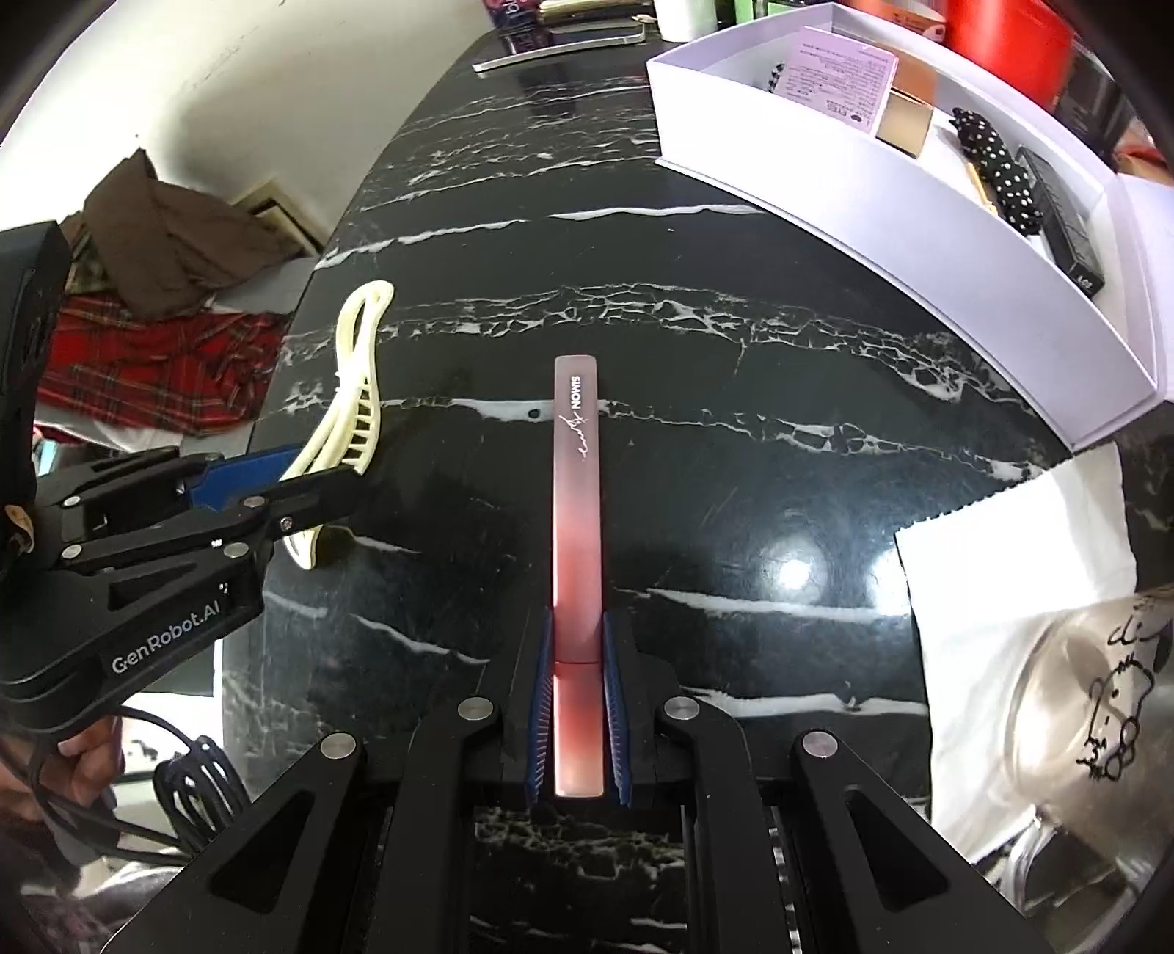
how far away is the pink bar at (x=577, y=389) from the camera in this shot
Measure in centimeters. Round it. 14 cm.
